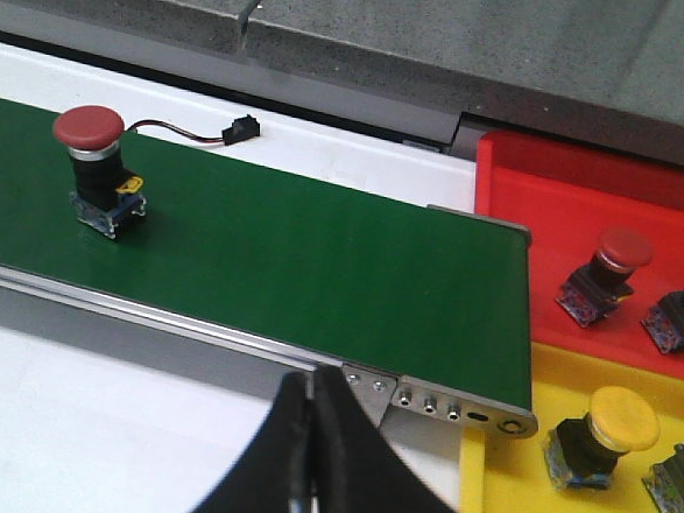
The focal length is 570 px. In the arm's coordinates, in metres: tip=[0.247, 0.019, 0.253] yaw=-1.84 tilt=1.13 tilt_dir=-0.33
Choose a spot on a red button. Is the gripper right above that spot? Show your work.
Red button: pixel (90, 128)
Going straight down, the gripper lands: below the picture
Error right in the picture ≈ -0.113 m
Error up in the picture ≈ 0.216 m
Picture right, in the arm's axes = (cos(yaw), sin(yaw)) = (cos(-1.84), sin(-1.84)) = (-0.266, -0.964)
Picture up, in the arm's axes = (-sin(yaw), cos(yaw)) = (0.964, -0.266)
Move = error right × picture right + error up × picture up = -0.113 × (-0.266, -0.964) + 0.216 × (0.964, -0.266) = (0.238, 0.051) m
New position = tip + move = (0.247, 0.019) + (0.238, 0.051) = (0.485, 0.070) m
Length of the move = √(0.238² + 0.051²) = 0.243 m
Lined up (within 0.02 m)? 0.243 ≥ 0.02, so no
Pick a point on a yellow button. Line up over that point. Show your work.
Yellow button: pixel (622, 420)
Going straight down, the gripper lands: below the picture
Error right in the picture ≈ 0.188 m
Error up in the picture ≈ 0.097 m
Picture right, in the arm's axes = (cos(yaw), sin(yaw)) = (cos(-1.84), sin(-1.84)) = (-0.266, -0.964)
Picture up, in the arm's axes = (-sin(yaw), cos(yaw)) = (0.964, -0.266)
Move = error right × picture right + error up × picture up = 0.188 × (-0.266, -0.964) + 0.097 × (0.964, -0.266) = (0.043, -0.207) m
New position = tip + move = (0.247, 0.019) + (0.043, -0.207) = (0.290, -0.188) m
Length of the move = √(0.043² + (-0.207)²) = 0.211 m
Lined up already (within 0.02 m)? 0.211 ≥ 0.02, so no
